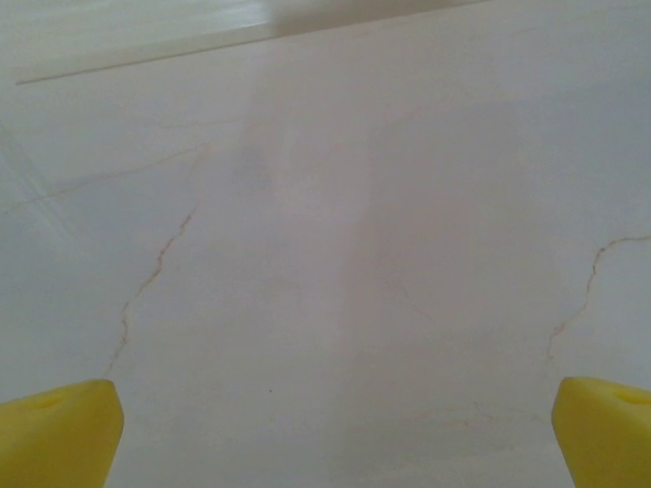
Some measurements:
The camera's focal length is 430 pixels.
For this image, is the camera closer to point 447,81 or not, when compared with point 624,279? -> no
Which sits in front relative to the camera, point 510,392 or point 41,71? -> point 510,392
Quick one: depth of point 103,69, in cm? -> 40.4 cm
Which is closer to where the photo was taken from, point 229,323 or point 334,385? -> point 334,385
